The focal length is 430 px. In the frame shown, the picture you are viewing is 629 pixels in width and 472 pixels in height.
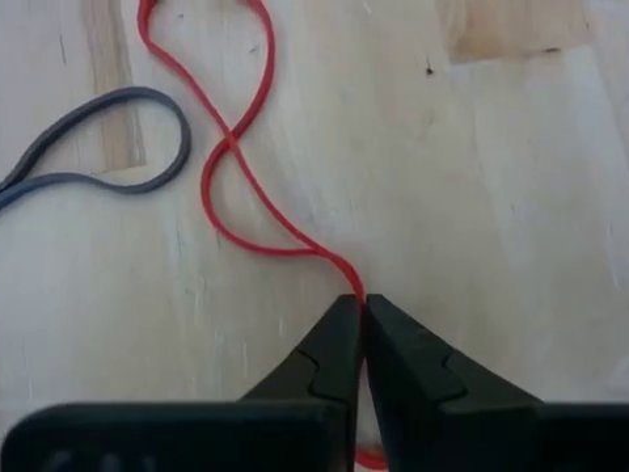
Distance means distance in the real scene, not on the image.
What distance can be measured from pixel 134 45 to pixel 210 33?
0.059 ft

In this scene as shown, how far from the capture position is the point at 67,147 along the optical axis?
9.8cm

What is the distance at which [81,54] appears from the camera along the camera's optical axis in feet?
0.328

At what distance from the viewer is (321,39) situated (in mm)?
102

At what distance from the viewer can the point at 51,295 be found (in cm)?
9.5

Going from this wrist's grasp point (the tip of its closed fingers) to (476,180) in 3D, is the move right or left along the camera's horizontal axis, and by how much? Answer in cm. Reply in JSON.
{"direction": "right", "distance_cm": 2.6}

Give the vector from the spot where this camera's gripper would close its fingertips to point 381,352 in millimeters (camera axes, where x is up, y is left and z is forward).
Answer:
(-3, -1, -26)

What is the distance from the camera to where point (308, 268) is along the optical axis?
0.098 meters

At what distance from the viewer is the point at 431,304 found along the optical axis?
3.84 inches

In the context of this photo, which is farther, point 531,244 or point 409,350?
point 531,244

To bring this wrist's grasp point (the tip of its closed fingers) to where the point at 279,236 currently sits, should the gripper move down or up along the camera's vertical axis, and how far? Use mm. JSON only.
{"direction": "up", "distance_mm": 20}

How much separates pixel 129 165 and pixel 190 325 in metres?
0.039

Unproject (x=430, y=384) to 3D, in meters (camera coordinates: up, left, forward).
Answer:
(-0.022, -0.017, 0.062)

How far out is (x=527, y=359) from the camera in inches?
3.82

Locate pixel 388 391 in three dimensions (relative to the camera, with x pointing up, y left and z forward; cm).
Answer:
(-3.0, -1.4, 8.0)

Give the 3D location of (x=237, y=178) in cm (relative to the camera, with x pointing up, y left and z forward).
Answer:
(1.3, 1.8, 9.9)

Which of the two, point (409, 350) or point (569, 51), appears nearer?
point (409, 350)

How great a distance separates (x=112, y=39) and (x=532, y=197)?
0.349ft

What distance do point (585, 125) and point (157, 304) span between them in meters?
0.111

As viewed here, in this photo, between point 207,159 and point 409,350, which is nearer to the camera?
point 409,350

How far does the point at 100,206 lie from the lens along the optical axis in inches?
3.82

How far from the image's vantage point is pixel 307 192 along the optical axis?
0.099m

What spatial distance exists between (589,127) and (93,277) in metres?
0.123

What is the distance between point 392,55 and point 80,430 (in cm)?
9.8

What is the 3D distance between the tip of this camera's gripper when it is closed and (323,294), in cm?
1.7
